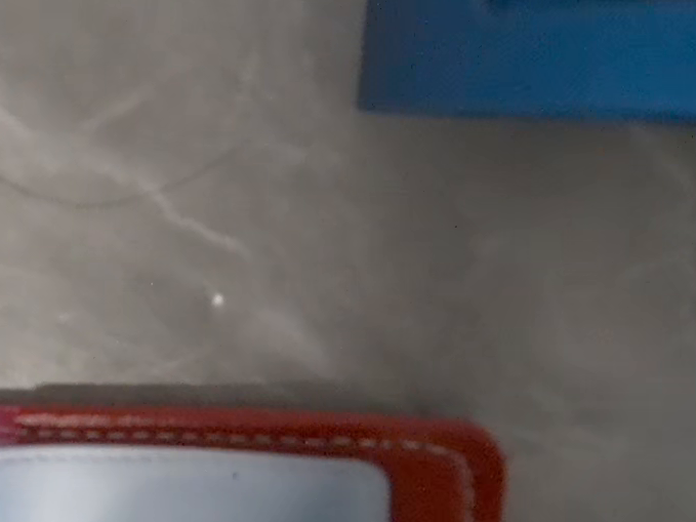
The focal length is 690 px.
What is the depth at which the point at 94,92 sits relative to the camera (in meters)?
0.068

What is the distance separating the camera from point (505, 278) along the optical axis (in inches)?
3.02

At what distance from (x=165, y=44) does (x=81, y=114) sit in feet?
0.034

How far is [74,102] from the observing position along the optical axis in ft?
0.222

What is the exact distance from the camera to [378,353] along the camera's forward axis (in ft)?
0.250

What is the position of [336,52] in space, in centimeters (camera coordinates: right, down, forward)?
(-0.2, -1.8, 7.1)

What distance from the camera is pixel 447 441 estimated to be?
0.258 feet

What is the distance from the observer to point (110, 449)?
0.239ft

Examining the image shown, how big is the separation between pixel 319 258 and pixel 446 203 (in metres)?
0.013

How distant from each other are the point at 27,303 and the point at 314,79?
0.036m

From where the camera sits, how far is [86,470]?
0.238 ft

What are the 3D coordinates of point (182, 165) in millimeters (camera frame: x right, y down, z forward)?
(-17, -9, 70)

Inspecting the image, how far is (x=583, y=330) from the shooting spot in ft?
0.259

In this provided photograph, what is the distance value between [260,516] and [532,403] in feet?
0.102

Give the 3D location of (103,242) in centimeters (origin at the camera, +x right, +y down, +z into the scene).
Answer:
(-2.6, -0.2, 7.0)

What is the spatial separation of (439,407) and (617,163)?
27mm

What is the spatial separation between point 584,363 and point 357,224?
0.089ft

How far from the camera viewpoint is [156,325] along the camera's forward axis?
7.2cm
